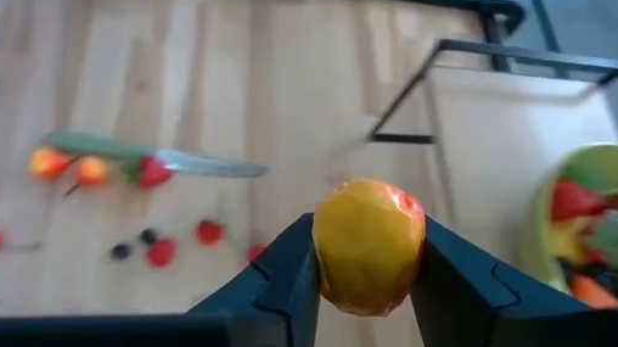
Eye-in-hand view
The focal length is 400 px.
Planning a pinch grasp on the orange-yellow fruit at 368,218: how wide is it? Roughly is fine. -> 24 mm.
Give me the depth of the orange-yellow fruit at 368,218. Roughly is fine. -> 88 mm.
